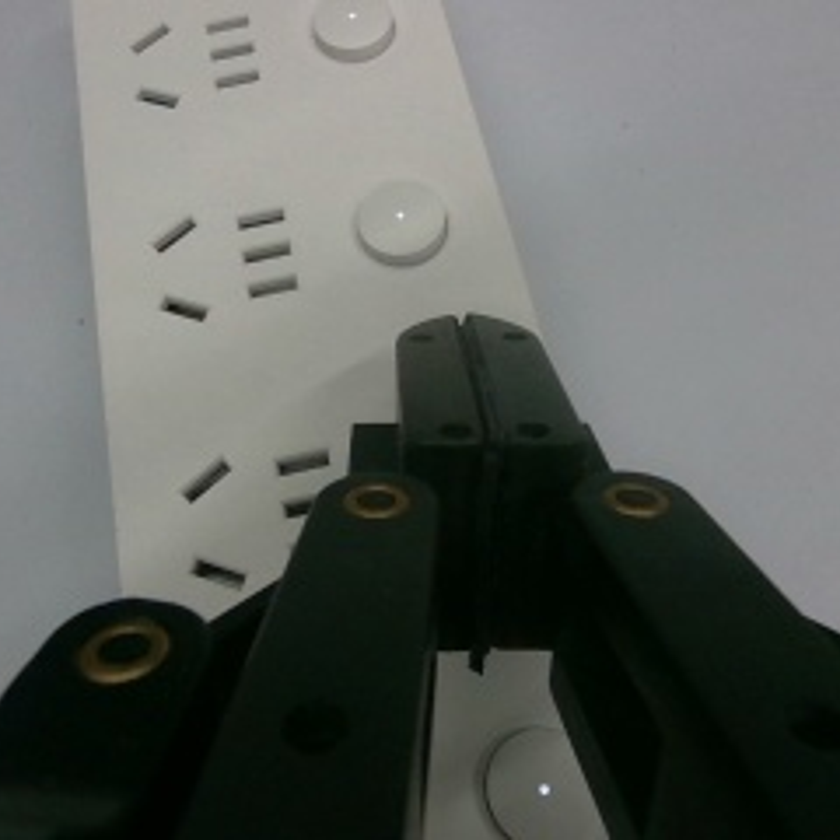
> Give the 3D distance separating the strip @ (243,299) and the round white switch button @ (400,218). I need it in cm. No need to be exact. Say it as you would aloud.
Three centimetres.
